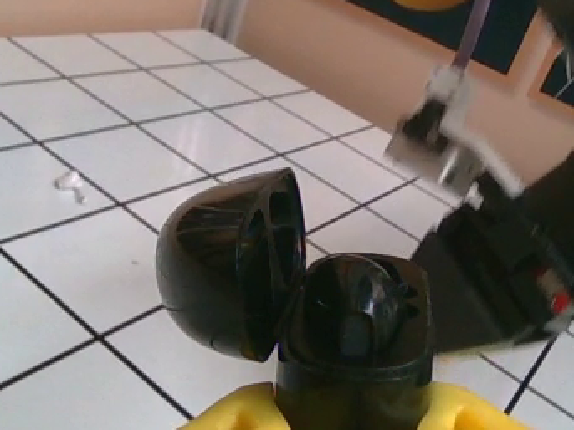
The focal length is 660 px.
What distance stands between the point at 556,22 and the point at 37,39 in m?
0.607

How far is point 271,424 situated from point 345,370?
10 mm

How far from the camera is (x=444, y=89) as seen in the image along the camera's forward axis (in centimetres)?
31.6

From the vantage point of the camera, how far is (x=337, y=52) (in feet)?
2.862

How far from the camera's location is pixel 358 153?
2.336 ft

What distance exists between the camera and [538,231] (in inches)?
10.67

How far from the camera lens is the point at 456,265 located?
292 millimetres

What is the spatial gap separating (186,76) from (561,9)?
560 mm

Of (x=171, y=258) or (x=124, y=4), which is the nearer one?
(x=171, y=258)

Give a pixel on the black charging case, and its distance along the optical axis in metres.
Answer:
(353, 370), 0.078 metres

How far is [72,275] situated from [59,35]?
421 mm

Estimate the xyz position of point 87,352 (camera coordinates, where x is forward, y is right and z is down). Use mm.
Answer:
(369, -107, 74)

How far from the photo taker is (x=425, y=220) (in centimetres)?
62.4

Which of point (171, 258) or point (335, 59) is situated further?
point (335, 59)

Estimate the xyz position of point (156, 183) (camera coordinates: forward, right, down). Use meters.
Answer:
(0.539, -0.104, -0.026)

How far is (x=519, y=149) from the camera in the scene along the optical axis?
767 millimetres

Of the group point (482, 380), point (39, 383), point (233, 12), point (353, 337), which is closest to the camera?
point (353, 337)

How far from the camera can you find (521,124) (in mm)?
759
